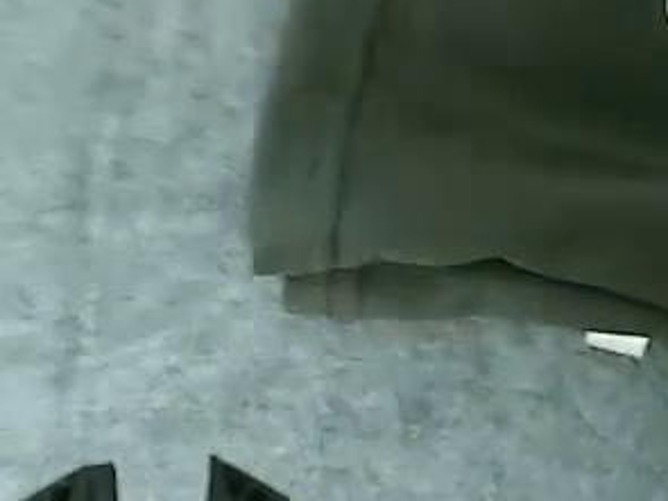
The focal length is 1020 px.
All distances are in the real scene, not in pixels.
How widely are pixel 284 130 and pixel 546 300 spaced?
0.073 m

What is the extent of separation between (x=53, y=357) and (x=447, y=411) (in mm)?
97

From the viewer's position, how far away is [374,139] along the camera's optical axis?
0.246 meters

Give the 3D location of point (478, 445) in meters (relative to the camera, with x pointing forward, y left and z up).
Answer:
(0.250, -0.034, -0.047)

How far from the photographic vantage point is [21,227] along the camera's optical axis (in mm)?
243

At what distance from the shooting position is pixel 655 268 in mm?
247

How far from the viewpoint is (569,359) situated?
25.0 cm

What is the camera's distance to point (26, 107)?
0.242 m

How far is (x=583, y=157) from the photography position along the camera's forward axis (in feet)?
0.808

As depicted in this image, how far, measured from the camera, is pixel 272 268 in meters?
0.246

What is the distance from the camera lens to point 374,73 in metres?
0.244

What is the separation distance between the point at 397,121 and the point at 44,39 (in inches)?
3.38

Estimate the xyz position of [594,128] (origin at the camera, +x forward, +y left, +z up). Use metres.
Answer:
(0.246, -0.058, 0.027)

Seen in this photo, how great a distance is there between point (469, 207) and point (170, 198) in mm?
70

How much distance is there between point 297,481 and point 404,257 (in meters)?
0.060

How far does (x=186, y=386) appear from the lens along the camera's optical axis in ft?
0.808

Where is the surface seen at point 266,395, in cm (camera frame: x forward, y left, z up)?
(24.7, 1.6, -3.5)

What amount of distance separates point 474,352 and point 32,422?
10.9 cm
